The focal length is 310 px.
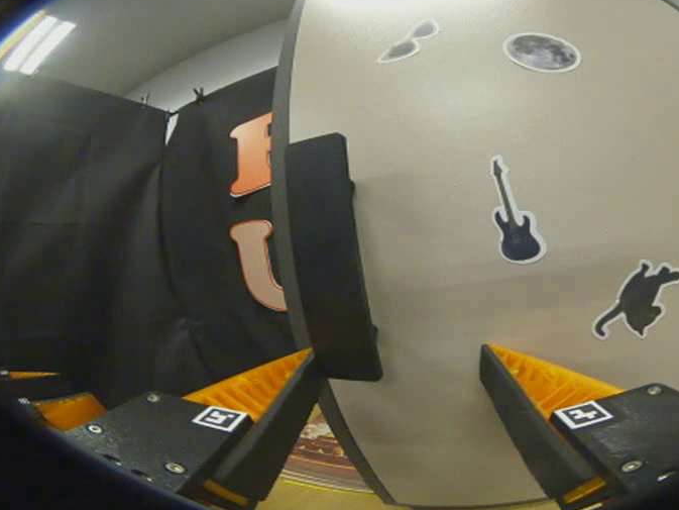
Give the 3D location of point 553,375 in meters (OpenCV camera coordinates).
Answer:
(0.085, 0.059, 0.093)

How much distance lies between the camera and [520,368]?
109 mm

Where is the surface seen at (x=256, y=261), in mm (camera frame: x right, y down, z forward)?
(-269, 24, 960)

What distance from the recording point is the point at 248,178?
92.1 cm

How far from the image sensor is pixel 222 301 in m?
1.000

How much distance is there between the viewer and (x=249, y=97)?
0.930m

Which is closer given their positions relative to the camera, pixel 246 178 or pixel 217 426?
pixel 217 426

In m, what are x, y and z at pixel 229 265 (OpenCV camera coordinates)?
(-0.381, 0.041, 0.996)

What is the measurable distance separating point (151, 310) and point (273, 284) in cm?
47.2

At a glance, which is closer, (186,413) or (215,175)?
(186,413)

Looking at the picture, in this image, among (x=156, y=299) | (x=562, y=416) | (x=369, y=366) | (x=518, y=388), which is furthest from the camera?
(x=156, y=299)

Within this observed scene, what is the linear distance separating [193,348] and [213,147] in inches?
31.66

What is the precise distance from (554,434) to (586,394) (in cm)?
3.0

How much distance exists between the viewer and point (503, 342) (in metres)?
0.138

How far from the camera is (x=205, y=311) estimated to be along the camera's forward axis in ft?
3.242

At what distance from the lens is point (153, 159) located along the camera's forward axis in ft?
2.940

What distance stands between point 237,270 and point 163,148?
1.931 ft

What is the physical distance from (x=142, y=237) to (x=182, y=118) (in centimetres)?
51.5

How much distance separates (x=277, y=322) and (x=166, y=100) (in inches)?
42.67

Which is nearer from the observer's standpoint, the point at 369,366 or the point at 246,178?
the point at 369,366

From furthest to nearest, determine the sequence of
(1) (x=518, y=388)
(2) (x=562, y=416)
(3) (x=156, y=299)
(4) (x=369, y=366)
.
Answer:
(3) (x=156, y=299) → (4) (x=369, y=366) → (1) (x=518, y=388) → (2) (x=562, y=416)

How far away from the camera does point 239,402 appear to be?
0.319 feet

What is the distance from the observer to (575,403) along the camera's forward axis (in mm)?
67
